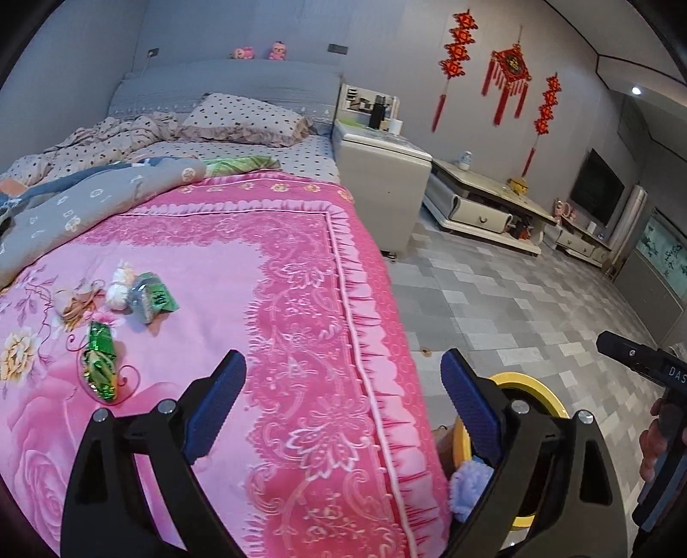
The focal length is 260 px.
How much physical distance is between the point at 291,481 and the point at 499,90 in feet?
9.84

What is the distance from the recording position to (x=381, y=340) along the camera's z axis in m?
0.33

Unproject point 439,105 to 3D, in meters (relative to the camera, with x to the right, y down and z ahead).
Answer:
(0.849, -1.560, 1.898)

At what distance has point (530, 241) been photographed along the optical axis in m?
2.20

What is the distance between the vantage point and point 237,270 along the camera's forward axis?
0.37 meters

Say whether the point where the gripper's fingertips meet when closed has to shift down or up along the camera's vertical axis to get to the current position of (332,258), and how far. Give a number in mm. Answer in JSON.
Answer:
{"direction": "up", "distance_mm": 67}

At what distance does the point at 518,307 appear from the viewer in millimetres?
1392

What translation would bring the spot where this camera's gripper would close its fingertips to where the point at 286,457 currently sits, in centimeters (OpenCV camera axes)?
(-5.0, 11.8, 5.4)

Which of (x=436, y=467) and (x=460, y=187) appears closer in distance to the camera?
(x=436, y=467)

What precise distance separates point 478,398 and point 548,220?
8.978 feet

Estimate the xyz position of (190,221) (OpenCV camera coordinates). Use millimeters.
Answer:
(-320, -119, 471)

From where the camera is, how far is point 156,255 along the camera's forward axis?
0.37m

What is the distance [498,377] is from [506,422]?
1.221ft

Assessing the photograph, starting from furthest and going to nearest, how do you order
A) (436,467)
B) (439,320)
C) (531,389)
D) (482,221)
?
(482,221) > (439,320) > (531,389) > (436,467)

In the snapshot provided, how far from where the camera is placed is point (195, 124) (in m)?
1.19

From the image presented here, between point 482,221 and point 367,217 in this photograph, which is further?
point 482,221

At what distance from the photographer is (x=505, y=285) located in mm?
1568

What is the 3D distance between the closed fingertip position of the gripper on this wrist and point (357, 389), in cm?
14.6

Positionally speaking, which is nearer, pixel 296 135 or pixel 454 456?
pixel 454 456

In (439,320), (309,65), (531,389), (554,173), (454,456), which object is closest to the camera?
(454,456)

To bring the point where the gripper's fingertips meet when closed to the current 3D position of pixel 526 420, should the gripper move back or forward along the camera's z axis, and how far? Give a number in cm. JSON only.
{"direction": "back", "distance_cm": 7.2}

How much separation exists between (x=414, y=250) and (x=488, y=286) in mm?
540

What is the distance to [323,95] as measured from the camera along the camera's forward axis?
1566mm

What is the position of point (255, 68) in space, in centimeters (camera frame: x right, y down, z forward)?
(-67.6, -159.8, 143.8)

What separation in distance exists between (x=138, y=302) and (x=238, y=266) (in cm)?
16.4

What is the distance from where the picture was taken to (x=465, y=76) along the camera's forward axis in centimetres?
169.7

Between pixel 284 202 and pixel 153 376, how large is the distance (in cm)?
45.2
